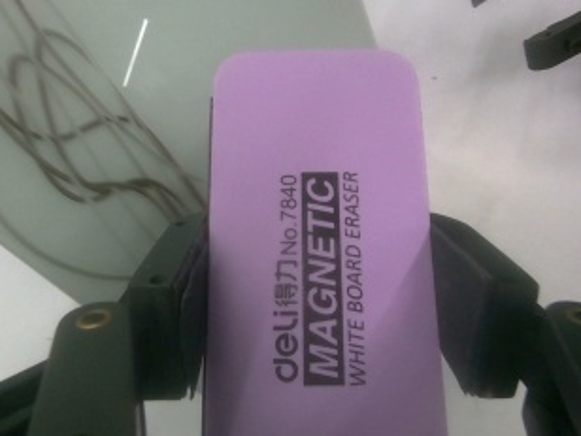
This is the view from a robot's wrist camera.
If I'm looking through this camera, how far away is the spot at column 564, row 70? 323 millimeters.
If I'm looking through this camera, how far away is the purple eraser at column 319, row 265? 87 millimeters.
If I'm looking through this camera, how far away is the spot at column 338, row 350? 84 millimeters.
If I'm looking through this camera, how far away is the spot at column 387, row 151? 91 millimeters.
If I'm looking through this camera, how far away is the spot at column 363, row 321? 85 millimeters.
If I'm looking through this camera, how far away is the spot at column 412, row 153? 92 millimeters.
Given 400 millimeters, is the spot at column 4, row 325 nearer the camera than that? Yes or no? Yes.
